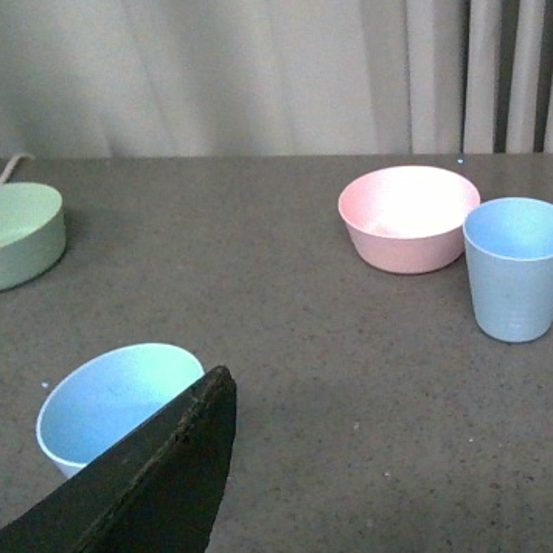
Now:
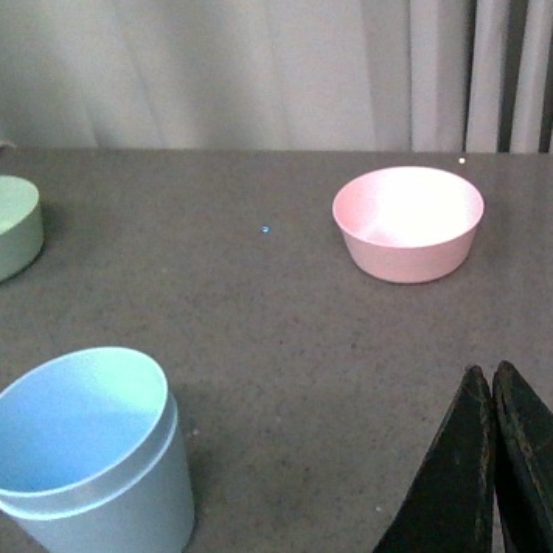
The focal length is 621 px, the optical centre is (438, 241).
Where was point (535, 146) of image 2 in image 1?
[529, 146]
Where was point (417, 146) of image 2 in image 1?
[416, 149]
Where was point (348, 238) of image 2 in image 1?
[353, 232]
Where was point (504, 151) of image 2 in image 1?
[500, 151]
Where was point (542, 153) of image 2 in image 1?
[537, 152]
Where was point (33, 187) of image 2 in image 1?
[56, 192]
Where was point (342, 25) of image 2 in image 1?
[343, 35]
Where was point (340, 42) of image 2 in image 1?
[342, 51]
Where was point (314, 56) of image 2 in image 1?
[317, 65]
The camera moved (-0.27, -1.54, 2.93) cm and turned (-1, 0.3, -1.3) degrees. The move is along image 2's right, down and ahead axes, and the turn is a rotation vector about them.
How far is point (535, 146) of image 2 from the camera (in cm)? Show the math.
Match in image 1: (529, 146)
Lens distortion: small
Without the rotation = (529, 146) rotated by (1, -0.3, 1.3) degrees = (528, 137)
Shift in y = 137 − 146 = -9 px, too small to triangulate
Depth by eye ≈ 68.0 cm
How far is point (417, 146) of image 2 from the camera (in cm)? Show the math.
Match in image 1: (416, 149)
Lens distortion: small
Without the rotation = (416, 149) rotated by (1, -0.3, 1.3) degrees = (415, 137)
Shift in y = 137 − 146 = -9 px, too small to triangulate
Depth by eye ≈ 68.3 cm
